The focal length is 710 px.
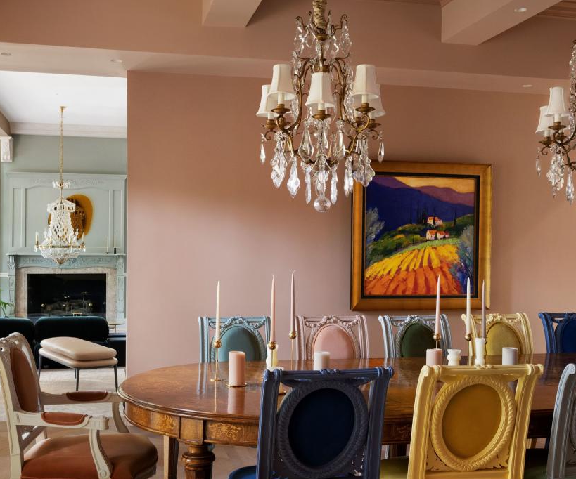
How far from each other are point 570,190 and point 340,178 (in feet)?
7.03

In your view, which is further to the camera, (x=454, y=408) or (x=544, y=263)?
(x=544, y=263)

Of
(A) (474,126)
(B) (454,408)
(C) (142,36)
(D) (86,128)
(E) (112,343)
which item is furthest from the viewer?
(D) (86,128)

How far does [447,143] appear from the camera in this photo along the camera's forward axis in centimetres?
583

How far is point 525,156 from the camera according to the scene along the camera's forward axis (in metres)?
6.00

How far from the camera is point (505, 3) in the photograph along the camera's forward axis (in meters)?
4.51

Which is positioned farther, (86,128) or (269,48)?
(86,128)

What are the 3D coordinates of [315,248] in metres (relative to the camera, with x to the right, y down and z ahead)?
(0.22, 0.07, 5.60)

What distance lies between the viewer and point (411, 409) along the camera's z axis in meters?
2.73

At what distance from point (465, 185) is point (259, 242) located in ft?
5.79

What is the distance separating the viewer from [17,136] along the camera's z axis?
34.8ft

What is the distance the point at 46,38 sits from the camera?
465 cm

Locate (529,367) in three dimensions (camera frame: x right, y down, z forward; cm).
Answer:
(85, 45, 249)

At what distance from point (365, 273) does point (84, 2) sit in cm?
286

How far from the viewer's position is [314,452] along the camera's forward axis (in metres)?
2.42

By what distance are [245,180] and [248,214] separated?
10.3 inches

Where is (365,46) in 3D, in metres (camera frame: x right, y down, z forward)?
(0.56, -1.42, 5.19)

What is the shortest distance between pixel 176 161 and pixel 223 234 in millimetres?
652

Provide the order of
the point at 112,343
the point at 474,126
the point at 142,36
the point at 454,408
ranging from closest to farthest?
the point at 454,408 < the point at 142,36 < the point at 474,126 < the point at 112,343

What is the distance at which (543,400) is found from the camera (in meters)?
2.92

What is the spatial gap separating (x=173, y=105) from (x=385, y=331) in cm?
240

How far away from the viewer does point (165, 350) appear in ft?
17.5

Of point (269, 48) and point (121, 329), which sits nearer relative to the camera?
point (269, 48)
